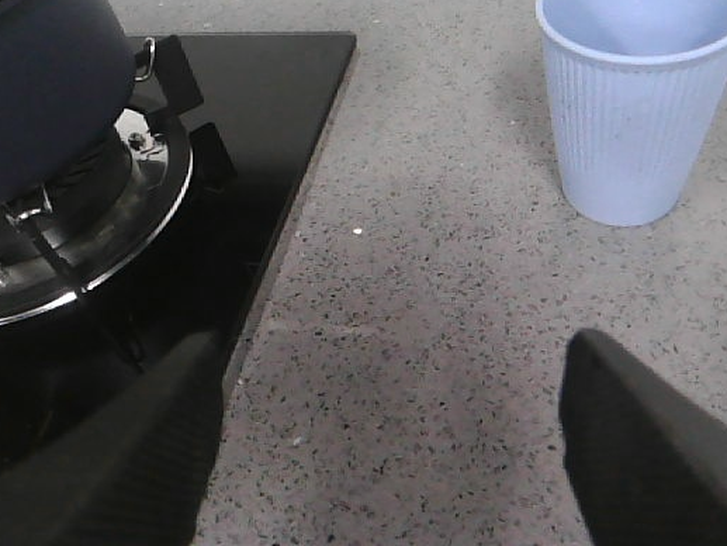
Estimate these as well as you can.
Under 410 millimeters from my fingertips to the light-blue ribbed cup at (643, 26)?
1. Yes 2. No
1
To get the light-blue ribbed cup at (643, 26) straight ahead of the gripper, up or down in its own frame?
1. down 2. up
2
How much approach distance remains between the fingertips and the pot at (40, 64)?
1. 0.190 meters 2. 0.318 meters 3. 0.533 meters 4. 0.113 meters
1
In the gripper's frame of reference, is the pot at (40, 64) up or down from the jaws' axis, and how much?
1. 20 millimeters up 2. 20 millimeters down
1
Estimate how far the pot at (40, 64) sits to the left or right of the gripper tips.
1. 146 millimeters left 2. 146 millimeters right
1
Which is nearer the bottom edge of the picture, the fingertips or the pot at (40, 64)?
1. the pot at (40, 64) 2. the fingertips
2
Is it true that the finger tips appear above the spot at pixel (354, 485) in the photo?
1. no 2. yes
2
